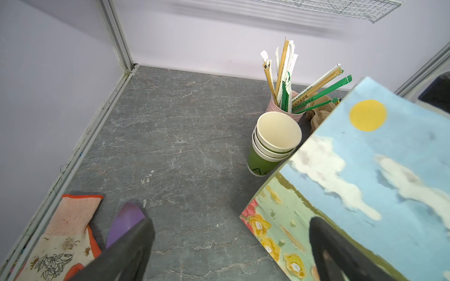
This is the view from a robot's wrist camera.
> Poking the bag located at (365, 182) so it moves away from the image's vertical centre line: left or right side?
Left.
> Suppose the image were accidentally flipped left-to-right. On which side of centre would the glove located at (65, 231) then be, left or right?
Right.
